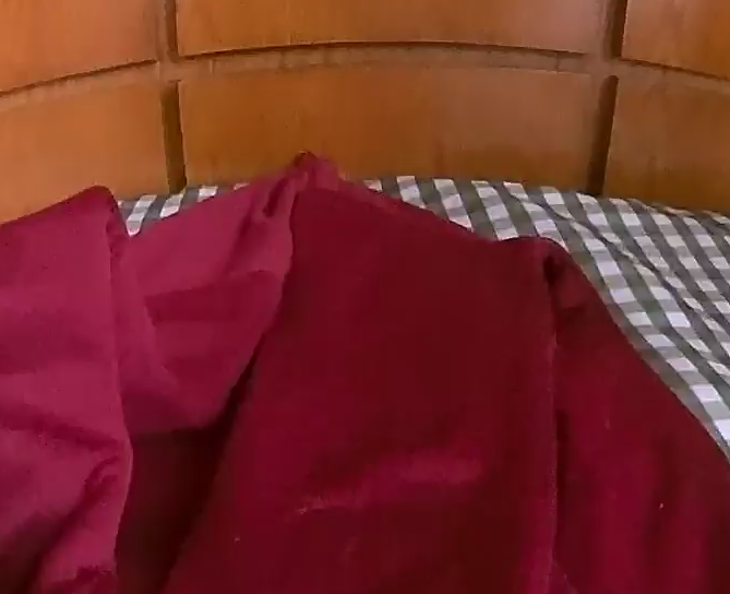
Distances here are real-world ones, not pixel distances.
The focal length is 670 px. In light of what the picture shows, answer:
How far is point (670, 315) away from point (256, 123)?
0.405 metres

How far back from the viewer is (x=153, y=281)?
385mm

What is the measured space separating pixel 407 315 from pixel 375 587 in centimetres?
18.1

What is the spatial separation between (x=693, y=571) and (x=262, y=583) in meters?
0.152

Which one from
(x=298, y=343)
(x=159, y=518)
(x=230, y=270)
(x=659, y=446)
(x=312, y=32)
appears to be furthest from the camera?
(x=312, y=32)

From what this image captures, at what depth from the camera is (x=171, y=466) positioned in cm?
26.1

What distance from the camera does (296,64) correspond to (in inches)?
23.90

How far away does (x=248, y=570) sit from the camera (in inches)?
7.82

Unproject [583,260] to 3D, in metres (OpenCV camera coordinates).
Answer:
(0.160, -0.032, 0.491)

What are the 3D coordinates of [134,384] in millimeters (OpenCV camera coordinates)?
(-90, 30, 254)

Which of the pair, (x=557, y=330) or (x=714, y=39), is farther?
(x=714, y=39)

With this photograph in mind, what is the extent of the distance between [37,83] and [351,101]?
0.305 m

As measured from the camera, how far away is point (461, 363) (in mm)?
314

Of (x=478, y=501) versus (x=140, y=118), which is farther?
(x=140, y=118)

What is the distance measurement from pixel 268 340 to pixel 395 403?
8.4cm

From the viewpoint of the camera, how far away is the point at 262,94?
2.027ft

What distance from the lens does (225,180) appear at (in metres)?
0.654

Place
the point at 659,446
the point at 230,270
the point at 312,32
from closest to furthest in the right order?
the point at 659,446, the point at 230,270, the point at 312,32

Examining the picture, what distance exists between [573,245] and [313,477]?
0.339m

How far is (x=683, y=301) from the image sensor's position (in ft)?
1.507

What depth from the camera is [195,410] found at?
0.286 m

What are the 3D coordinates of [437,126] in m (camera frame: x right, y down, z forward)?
(0.064, -0.167, 0.643)
